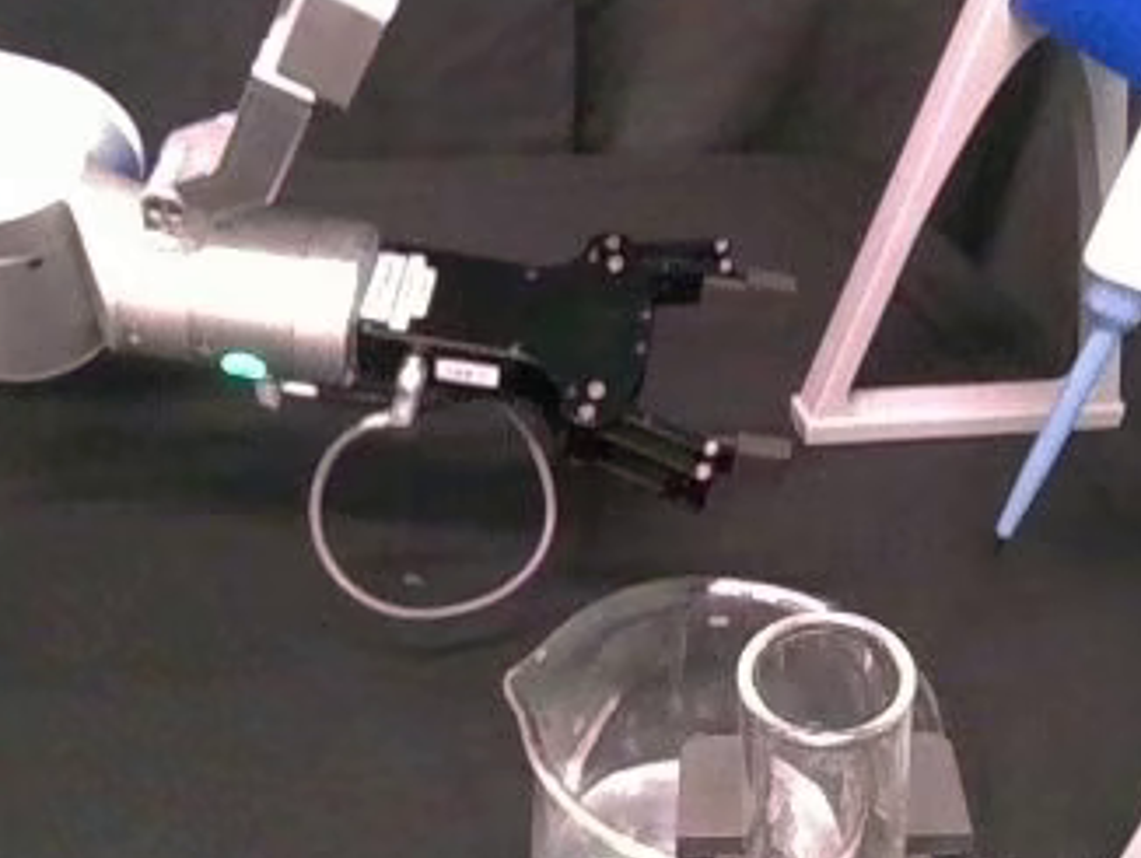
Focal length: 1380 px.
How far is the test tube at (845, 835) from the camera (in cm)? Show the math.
Physical span ~ 1.6 cm
Opposite edges: (747, 835), (904, 835)
Span in pixels = 904 - 747 = 157 px
Distance from the camera = focal length * physical span / span in pixels = 1380 * 1.6 / 157 = 14.1 cm
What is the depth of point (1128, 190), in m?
0.416
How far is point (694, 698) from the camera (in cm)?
35.0
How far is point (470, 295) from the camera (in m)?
0.471
